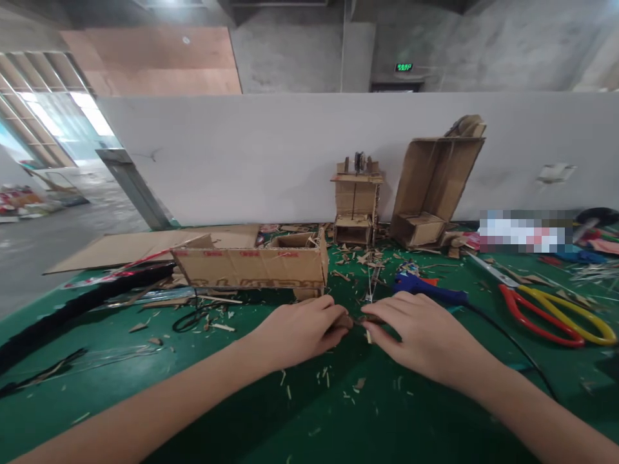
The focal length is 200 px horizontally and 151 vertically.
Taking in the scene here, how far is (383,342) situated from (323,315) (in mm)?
77

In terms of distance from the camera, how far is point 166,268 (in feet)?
1.31

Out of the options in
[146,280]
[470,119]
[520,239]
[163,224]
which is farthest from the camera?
[163,224]

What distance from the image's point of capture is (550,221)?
0.43 m

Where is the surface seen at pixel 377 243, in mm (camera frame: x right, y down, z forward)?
(176, 38, 510)

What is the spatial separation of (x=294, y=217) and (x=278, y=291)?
1.054ft

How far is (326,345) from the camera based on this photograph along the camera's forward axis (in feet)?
0.81

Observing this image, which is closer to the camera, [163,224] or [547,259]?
[547,259]

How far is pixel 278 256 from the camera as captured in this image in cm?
28.5

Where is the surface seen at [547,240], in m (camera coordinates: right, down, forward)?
(0.558, 0.028, 0.438)

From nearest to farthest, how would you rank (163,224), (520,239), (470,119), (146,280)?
(470,119)
(146,280)
(520,239)
(163,224)

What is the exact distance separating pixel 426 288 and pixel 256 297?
0.948ft

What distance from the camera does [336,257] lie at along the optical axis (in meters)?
0.46

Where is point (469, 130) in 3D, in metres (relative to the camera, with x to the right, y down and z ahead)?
(0.261, -0.218, 0.314)

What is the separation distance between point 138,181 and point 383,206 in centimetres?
64.8

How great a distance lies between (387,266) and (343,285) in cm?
11.7

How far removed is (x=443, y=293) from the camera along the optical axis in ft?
0.99

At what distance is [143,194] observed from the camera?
55.6 cm

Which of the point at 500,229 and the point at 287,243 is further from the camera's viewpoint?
the point at 500,229

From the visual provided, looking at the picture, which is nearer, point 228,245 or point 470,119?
point 470,119

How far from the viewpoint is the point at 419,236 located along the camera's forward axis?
0.43m

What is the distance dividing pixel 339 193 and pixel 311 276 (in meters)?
0.29

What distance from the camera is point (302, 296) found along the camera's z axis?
335 millimetres
